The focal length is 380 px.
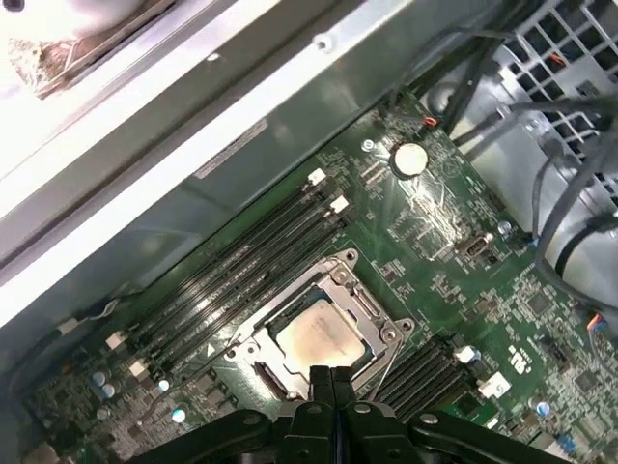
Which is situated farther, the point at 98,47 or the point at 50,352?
the point at 98,47

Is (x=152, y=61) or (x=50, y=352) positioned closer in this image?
(x=50, y=352)

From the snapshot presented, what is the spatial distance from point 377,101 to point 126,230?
0.609ft

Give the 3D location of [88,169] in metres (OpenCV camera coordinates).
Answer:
(-0.048, -0.015, 0.084)

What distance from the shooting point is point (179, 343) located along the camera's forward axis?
230 mm

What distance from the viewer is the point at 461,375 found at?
0.754ft

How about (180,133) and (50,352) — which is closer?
(180,133)

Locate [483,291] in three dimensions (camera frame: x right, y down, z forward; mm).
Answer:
(111, 35, 240)

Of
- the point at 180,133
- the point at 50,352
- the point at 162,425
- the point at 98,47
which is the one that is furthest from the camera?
the point at 98,47

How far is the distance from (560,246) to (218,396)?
240 millimetres

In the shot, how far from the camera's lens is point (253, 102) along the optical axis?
0.088 meters

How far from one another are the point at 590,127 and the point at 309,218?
0.579ft

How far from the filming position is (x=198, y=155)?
0.285ft

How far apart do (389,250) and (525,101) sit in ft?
0.451

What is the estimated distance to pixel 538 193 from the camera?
257 mm

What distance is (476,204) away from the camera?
0.241 m

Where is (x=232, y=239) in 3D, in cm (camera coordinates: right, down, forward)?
(-4.5, 0.2, 23.4)

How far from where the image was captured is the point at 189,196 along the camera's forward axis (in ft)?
0.463

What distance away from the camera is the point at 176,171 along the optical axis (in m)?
0.086

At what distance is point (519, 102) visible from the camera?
0.254 m

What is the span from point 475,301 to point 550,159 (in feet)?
0.365

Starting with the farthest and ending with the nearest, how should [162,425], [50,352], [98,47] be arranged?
[98,47]
[162,425]
[50,352]

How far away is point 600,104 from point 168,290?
0.265 meters
